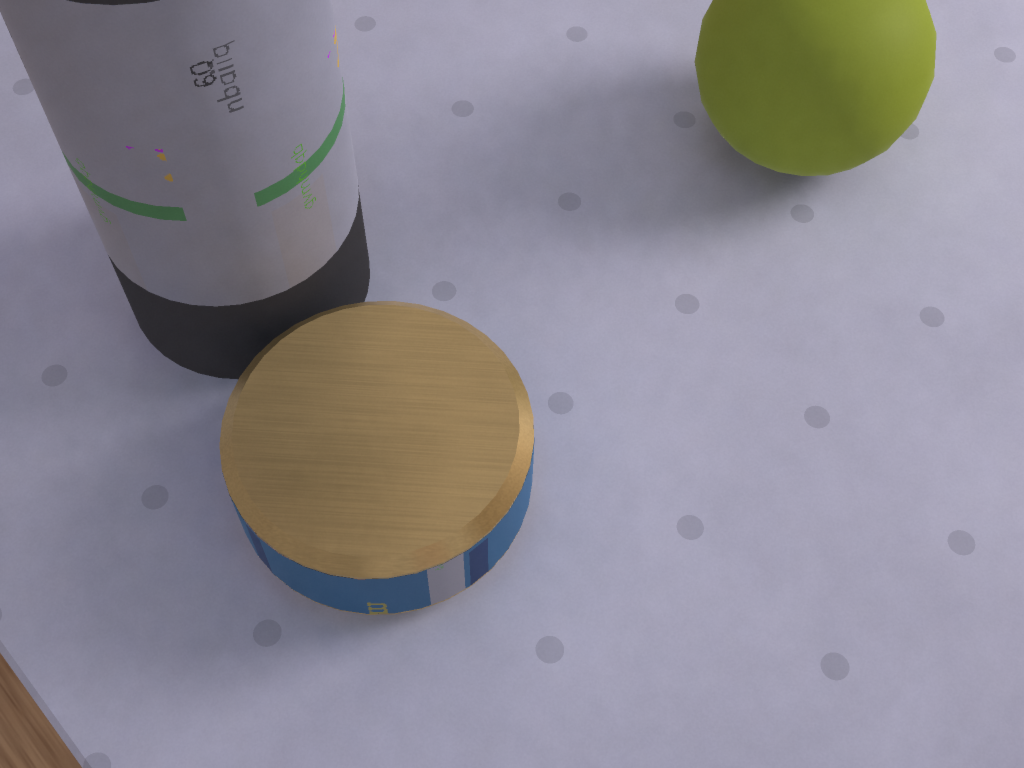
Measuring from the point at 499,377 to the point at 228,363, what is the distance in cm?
8.7

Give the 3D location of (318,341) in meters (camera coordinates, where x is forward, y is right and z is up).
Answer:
(0.357, -0.054, 0.012)

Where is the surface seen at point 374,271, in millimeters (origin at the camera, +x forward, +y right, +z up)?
(413, -44, 36)

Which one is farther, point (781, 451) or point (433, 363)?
point (781, 451)

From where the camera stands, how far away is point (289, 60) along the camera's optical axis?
11.72 inches

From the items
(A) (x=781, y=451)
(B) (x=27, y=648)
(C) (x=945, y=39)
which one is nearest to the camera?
(B) (x=27, y=648)

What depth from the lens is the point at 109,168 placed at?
0.311 m

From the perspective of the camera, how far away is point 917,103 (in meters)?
0.397

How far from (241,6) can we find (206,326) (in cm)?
11.6

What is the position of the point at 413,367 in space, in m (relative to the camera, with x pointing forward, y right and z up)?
(0.353, -0.027, 0.005)

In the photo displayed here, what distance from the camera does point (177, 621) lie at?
0.352m

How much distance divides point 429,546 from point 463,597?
0.117ft

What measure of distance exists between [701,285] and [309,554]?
0.159 meters

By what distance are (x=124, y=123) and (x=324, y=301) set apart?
97 mm

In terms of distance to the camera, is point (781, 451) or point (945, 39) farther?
point (945, 39)

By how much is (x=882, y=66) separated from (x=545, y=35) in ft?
0.439

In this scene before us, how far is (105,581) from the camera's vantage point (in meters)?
0.358

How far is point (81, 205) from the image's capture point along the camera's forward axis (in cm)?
42.5

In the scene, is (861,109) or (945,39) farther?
(945,39)

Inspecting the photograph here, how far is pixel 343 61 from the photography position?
1.506ft

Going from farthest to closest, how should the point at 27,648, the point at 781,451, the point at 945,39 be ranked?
1. the point at 945,39
2. the point at 781,451
3. the point at 27,648

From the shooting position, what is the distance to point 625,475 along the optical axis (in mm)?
376

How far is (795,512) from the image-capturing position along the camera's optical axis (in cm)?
37.1
